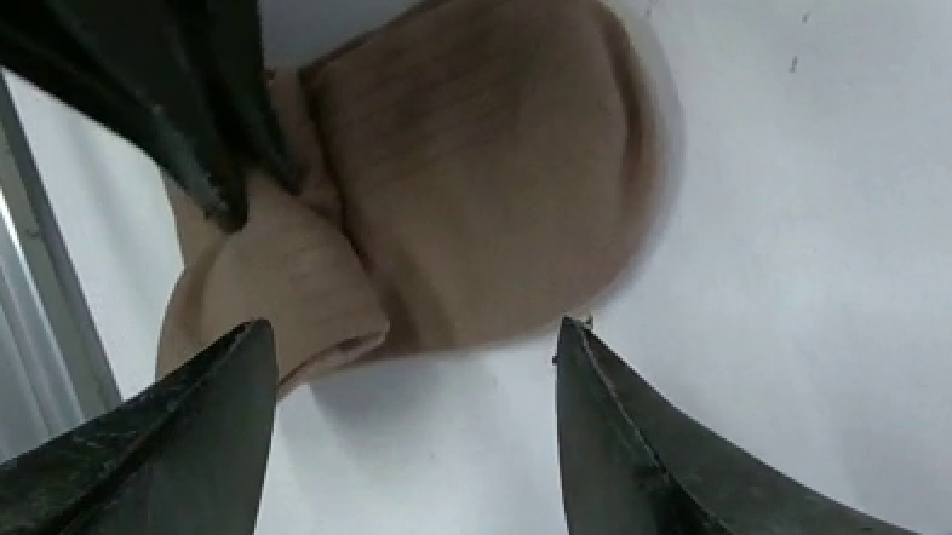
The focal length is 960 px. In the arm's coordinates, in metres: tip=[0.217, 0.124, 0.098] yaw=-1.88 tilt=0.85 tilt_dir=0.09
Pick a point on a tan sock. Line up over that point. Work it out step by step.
Tan sock: at (478, 139)
Spot straight below the gripper: (571, 271)
Error right in the image ≈ -0.021 m
Error up in the image ≈ 0.031 m
Image right, in the arm's axes = (cos(yaw), sin(yaw)) = (cos(-1.88), sin(-1.88)) = (-0.304, -0.953)
Image up, in the arm's axes = (-sin(yaw), cos(yaw)) = (0.953, -0.304)
Move = error right × image right + error up × image up = -0.021 × (-0.304, -0.953) + 0.031 × (0.953, -0.304) = (0.036, 0.011) m
New position = tip + move = (0.217, 0.124) + (0.036, 0.011) = (0.253, 0.135) m
Length of the move = √(0.036² + 0.011²) = 0.038 m
Already lined up (within 0.02 m)? 0.038 ≥ 0.02, so no
